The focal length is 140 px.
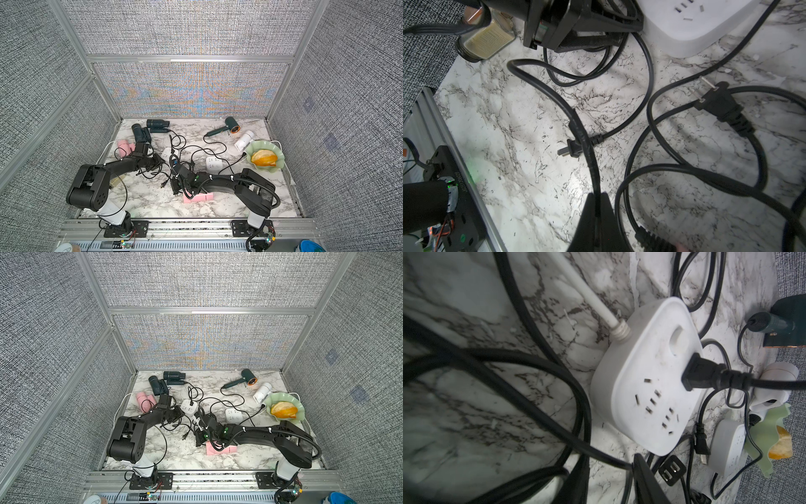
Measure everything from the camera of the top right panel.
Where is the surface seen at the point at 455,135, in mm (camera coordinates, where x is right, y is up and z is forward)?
(-291, -25, 284)

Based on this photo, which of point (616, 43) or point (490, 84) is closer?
point (616, 43)

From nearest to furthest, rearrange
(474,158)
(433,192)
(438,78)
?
(433,192) < (474,158) < (438,78)

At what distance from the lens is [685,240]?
125 millimetres

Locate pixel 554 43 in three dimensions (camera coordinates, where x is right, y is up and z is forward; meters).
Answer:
(-0.036, 0.060, 0.115)

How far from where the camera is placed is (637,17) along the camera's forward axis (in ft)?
0.463

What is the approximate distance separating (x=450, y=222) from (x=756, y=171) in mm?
388

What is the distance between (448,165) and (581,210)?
0.876 ft

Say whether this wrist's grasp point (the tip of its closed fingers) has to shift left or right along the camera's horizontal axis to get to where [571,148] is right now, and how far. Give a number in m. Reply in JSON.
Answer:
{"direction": "left", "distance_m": 0.035}

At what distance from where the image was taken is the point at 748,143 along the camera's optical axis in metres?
0.122

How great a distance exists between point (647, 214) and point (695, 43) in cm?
16.1

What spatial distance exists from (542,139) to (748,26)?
263mm

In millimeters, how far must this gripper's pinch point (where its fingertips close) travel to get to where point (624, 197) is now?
49

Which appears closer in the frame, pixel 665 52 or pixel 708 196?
pixel 708 196

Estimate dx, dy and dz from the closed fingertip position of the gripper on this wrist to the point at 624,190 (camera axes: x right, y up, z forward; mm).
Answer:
(23, -11, 41)

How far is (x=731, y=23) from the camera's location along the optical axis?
0.427 ft

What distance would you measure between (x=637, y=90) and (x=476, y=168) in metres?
0.286

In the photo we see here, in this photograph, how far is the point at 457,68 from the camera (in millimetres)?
334

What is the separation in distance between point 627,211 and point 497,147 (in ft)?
0.738

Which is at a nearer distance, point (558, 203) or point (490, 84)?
point (558, 203)

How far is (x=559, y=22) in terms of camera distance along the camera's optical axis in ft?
0.313

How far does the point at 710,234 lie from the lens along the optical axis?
0.120 meters

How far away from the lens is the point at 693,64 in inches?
5.93

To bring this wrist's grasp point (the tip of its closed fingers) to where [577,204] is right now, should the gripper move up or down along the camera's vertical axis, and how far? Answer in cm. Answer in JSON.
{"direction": "down", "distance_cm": 4.1}

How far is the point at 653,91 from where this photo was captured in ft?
0.523

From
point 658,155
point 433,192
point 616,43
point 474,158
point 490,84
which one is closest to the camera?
point 658,155

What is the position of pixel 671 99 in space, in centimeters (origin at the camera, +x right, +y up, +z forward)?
(7.8, 2.4, 15.2)
